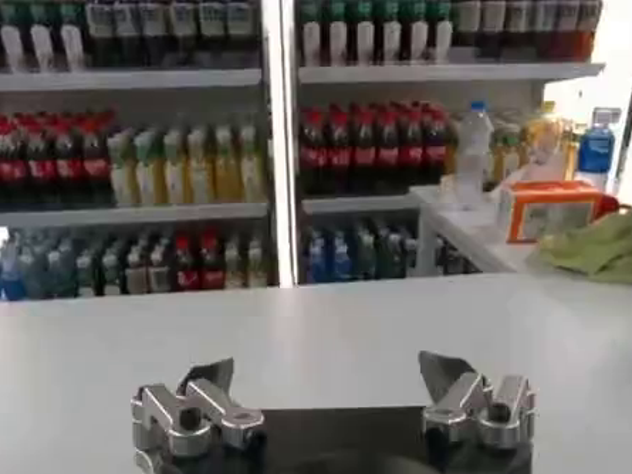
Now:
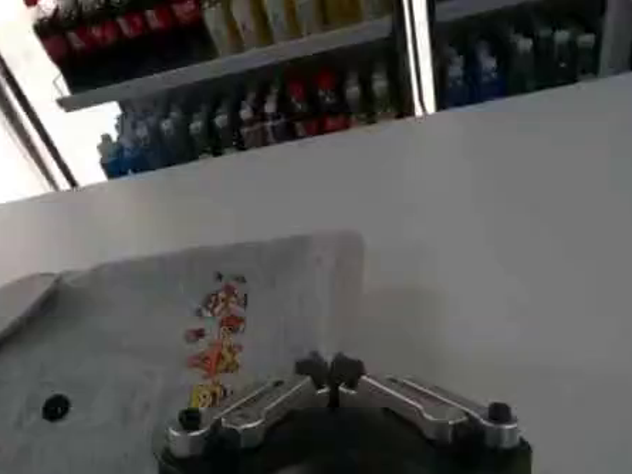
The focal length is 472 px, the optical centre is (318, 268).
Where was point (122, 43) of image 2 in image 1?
[29, 181]
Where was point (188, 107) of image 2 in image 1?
[79, 242]
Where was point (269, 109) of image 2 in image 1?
[155, 257]
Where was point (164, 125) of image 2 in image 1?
[51, 256]
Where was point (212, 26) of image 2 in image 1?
[116, 183]
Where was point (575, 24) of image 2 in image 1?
[405, 230]
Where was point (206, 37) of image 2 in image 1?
[110, 190]
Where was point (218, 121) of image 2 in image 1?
[105, 260]
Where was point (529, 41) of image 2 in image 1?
[371, 237]
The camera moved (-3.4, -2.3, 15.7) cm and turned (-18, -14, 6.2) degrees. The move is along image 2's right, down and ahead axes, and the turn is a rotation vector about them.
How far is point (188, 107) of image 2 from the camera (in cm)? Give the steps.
In image 1: (79, 242)
Lens distortion: small
Corrected for the turn = (79, 242) rotated by (18, 14, -6.2) degrees = (192, 115)
Disparity in y = 115 - 107 = 8 px, too small to triangulate
Depth by eye ≈ 137.5 cm
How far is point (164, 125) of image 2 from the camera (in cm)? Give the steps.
In image 1: (51, 256)
Lens distortion: small
Corrected for the turn = (51, 256) rotated by (18, 14, -6.2) degrees = (171, 132)
Disparity in x = 171 - 164 = 7 px, too small to triangulate
Depth by eye ≈ 127.4 cm
